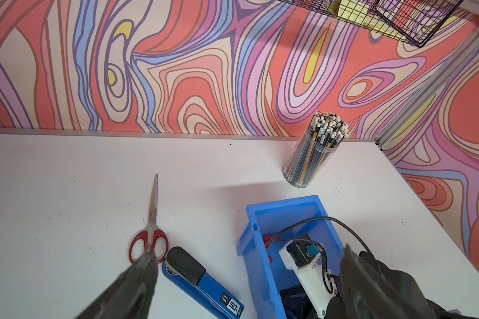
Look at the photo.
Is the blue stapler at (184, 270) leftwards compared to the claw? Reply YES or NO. YES
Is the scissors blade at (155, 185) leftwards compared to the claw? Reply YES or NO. YES
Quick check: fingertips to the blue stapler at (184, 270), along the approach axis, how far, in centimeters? 13.8 centimeters
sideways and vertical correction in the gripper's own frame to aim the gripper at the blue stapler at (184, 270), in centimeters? 9.4 centimeters left and 21.4 centimeters down
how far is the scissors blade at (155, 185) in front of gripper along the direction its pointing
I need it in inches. 12.1 inches
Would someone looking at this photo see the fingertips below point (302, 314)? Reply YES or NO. NO
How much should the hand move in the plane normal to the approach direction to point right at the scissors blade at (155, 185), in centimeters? 19.9 centimeters left and 19.2 centimeters down
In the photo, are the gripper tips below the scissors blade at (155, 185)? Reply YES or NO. YES
